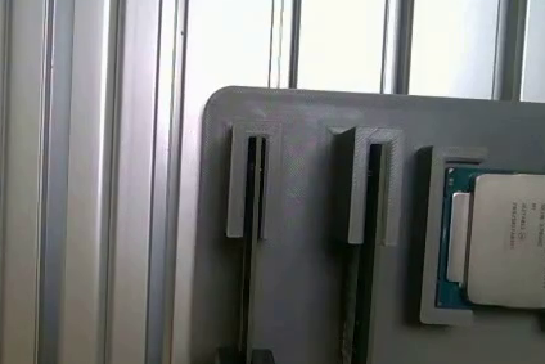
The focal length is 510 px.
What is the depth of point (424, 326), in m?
0.174
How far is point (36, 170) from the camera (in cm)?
18.3
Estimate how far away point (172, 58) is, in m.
0.181
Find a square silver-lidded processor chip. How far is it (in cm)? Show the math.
Location: (528, 218)
Endpoints: (523, 308), (533, 176)
Apparent span = √((533 - 523)² + (308 - 176)²) = 132 px
Actual span ≈ 4.2 cm
Distance from the camera = focal length · actual span / apparent span = 510 · 4.2 / 132 = 16.2 cm
